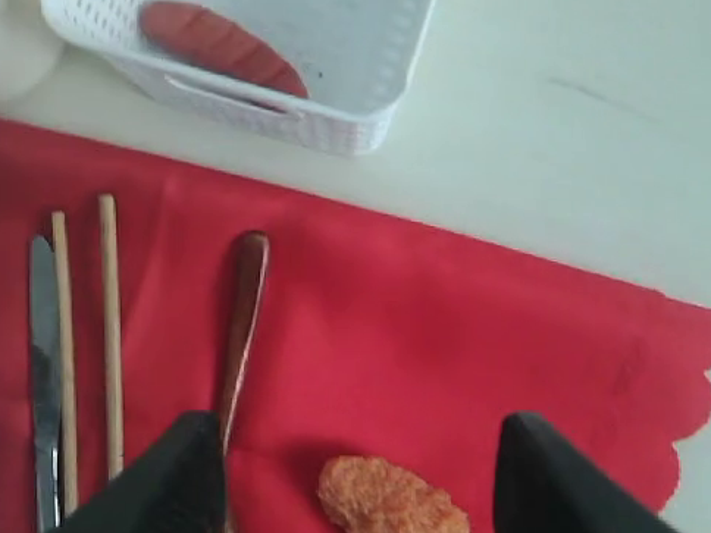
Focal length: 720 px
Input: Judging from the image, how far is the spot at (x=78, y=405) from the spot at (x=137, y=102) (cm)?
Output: 15.1 centimeters
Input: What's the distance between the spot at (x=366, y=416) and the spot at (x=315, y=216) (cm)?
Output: 9.7 centimeters
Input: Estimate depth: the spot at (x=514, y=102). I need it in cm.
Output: 36.1 centimeters
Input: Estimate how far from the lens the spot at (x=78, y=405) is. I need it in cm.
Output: 34.2 centimeters
